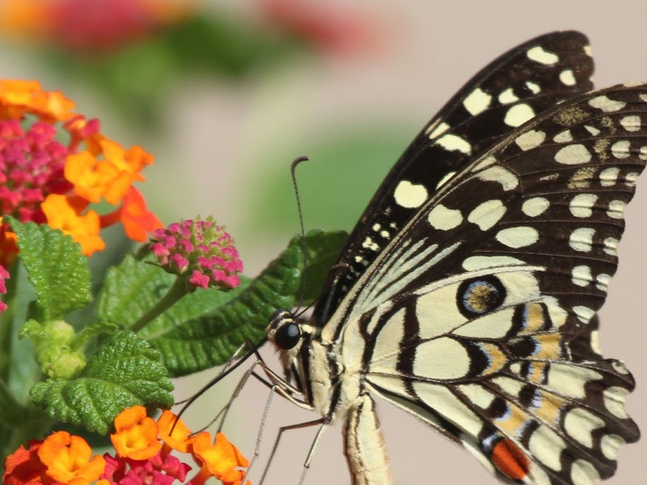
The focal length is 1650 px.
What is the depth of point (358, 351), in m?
0.199
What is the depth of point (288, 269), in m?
0.173
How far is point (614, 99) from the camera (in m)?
0.186
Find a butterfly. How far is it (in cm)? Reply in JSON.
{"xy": [487, 281], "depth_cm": 19.8}
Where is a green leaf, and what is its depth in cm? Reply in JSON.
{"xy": [243, 307], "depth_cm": 17.5}
